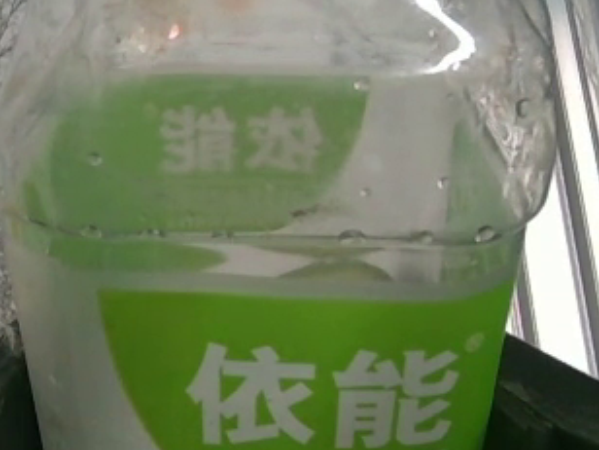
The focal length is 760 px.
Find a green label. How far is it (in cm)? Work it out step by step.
Location: (323, 417)
Opposite edges: (153, 436), (483, 429)
Apparent size = sqrt((483 - 153)^2 + (436 - 429)^2) = 330 px
Real size: about 3.5 cm
Depth = focal length * real size / apparent size = 760 * 3.5 / 330 = 8.1 cm
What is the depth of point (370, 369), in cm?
7.2
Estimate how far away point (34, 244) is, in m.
0.073
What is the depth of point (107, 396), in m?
0.076
